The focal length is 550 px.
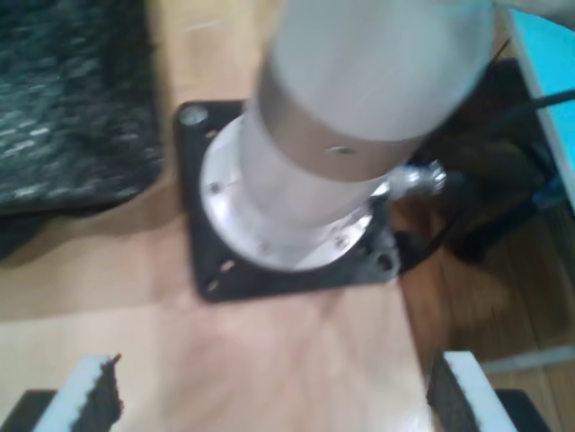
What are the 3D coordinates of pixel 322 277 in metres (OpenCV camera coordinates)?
(0.022, 0.038, 0.358)

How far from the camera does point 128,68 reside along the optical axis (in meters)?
0.299

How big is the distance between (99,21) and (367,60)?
0.196 meters

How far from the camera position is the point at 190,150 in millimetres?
384

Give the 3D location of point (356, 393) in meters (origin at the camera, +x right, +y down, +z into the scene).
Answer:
(0.045, 0.115, 0.364)

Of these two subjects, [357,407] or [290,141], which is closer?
[290,141]

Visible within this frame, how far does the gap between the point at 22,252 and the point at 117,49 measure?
140mm

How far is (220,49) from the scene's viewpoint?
0.426m

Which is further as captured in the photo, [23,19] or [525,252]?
[525,252]

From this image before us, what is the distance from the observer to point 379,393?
36.8cm

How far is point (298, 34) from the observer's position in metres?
0.185

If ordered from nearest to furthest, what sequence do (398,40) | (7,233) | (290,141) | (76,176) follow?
(398,40) < (290,141) < (76,176) < (7,233)

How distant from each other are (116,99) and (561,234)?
4.121 feet

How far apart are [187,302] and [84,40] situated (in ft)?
0.549

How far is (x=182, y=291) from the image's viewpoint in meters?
0.359

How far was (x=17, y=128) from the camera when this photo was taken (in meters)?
0.268

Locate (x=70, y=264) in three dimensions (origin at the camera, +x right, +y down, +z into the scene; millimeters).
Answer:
(-137, 28, 348)

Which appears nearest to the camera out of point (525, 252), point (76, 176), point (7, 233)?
point (76, 176)

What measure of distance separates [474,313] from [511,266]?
15.8 centimetres

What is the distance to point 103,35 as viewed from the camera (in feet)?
0.998

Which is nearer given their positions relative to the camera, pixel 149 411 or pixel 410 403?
pixel 149 411

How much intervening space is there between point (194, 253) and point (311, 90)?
19.2cm

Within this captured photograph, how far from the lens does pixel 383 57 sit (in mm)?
172
